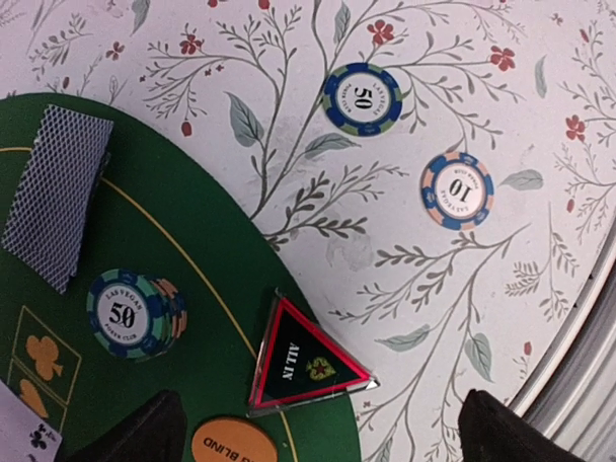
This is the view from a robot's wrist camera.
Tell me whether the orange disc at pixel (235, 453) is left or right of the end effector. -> left
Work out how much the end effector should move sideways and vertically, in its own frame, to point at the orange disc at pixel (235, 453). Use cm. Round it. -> left 5cm, down 9cm
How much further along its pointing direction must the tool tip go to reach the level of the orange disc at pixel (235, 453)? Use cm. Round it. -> 3cm
